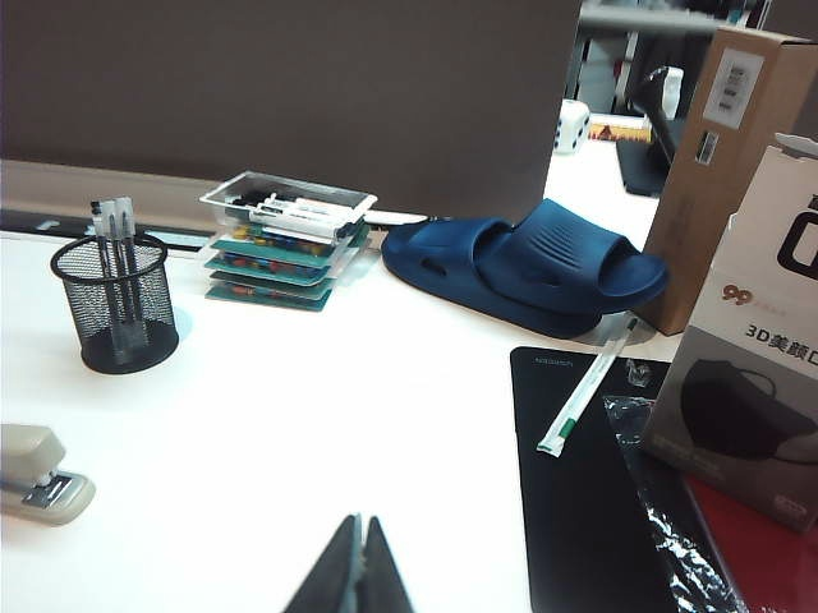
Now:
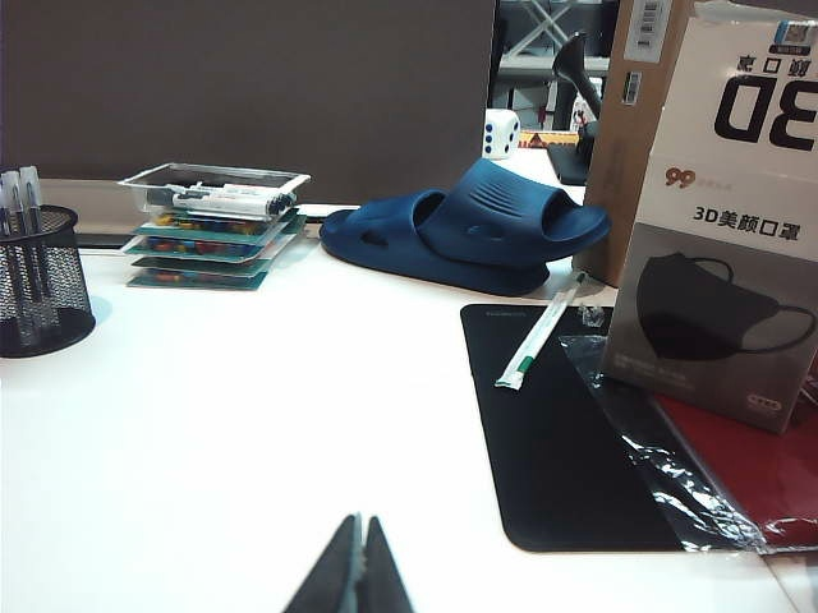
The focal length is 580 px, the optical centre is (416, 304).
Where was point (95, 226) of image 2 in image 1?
[173, 220]
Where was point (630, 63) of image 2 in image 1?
[709, 123]
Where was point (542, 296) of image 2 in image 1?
[592, 341]
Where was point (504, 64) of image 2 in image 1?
[584, 13]
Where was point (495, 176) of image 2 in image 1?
[558, 220]
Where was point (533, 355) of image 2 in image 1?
[576, 417]
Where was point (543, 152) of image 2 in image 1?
[612, 147]
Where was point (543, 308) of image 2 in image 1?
[591, 358]
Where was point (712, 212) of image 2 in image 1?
[764, 333]
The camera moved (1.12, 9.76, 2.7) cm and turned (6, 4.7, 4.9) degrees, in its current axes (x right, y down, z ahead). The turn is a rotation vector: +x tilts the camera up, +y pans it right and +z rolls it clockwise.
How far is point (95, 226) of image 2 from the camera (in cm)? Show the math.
Match in image 1: (173, 220)
Lens distortion: small
With the camera's turn undone = (173, 220) rotated by (-6, -4.7, -4.9) degrees = (113, 303)
Shift in y = 303 − 226 = 77 px
Pixels from centre = 303 − 304 = -1 px
Depth = (focal length × move down − pixels from centre × move ahead) ÷ shift = (580 × 9.76 − (-1) × 2.7) ÷ 77 = (5660.8 − (-2.7)) ÷ 77 = 5663.5 ÷ 77 = 73.6 cm
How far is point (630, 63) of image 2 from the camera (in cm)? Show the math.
Match in image 1: (709, 123)
Lens distortion: small
With the camera's turn undone = (709, 123) rotated by (-6, -4.7, -4.9) degrees = (632, 172)
Shift in y = 172 − 63 = 109 px
Pixels from centre = 172 − 304 = -132 px
Depth = (focal length × move down − pixels from centre × move ahead) ÷ shift = (580 × 9.76 − (-132) × 2.7) ÷ 109 = (5660.8 − (-356.4)) ÷ 109 = 6017.2 ÷ 109 = 55.2 cm
